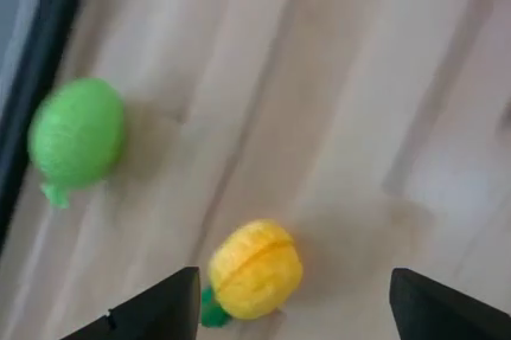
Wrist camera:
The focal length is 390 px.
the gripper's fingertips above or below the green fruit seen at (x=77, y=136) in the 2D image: Below.
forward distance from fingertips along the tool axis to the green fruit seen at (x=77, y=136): 12.2 cm.
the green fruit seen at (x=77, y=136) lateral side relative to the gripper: Left.
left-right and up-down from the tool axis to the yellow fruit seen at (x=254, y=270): Left 1.4 cm, down 4.2 cm.
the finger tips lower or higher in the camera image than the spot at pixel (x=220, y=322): Higher.
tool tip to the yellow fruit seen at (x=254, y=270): 9.7 cm.
